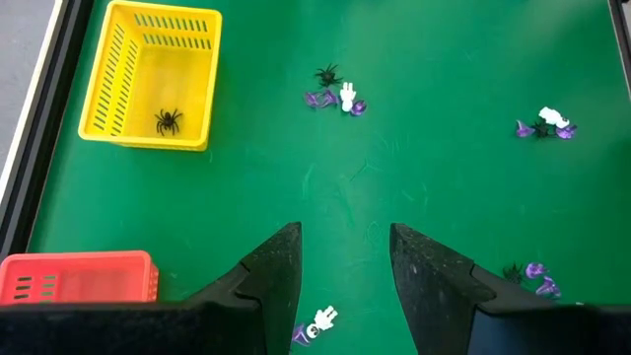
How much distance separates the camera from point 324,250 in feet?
1.121

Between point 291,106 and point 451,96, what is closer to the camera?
point 291,106

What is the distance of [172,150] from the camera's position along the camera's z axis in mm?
350

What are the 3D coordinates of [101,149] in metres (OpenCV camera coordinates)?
(-0.234, -0.034, 0.341)

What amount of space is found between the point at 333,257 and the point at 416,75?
25.3cm

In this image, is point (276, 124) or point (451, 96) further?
point (451, 96)

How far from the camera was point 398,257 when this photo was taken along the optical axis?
0.095m

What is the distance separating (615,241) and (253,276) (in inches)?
19.49

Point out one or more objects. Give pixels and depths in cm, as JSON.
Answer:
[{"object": "black spider", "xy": [169, 120], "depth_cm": 35.2}]

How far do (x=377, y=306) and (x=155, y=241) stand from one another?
0.239 meters

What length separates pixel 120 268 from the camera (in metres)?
0.305

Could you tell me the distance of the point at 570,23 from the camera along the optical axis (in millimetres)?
462

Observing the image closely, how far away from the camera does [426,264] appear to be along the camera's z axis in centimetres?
7.7

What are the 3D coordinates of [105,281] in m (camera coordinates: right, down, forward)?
(-0.205, 0.097, 0.305)

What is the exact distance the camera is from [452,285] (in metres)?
0.066

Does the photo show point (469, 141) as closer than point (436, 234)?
No

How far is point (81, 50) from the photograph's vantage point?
1.201 ft

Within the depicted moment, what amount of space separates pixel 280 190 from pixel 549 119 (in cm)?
35.9
